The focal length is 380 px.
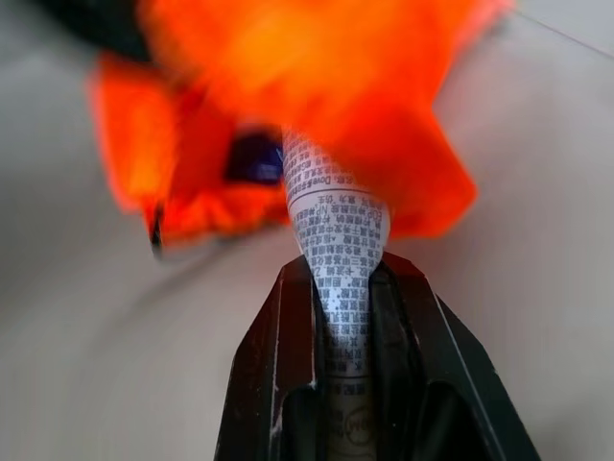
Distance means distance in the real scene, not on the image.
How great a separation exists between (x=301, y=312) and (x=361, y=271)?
1.5 cm

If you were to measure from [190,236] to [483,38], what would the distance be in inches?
7.32

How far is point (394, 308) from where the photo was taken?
0.222ft

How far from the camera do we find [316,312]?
0.067m

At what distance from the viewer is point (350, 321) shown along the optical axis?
69mm

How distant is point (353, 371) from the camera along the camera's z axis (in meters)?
0.067

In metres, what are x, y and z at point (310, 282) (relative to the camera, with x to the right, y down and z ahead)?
(0.001, 0.010, 0.073)

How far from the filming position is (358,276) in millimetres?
72

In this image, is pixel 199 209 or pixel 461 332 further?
pixel 199 209

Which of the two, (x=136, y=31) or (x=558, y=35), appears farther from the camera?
(x=558, y=35)

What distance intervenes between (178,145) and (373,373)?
75 millimetres

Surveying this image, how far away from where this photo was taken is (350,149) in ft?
0.235

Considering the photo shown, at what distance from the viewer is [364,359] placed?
0.068 meters

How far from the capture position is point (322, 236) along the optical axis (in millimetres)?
74

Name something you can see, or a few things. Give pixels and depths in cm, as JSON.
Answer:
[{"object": "white tube", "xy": [337, 220], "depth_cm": 7.4}]

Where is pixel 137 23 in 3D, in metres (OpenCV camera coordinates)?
(-0.029, -0.037, 0.066)

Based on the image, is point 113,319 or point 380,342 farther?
point 113,319
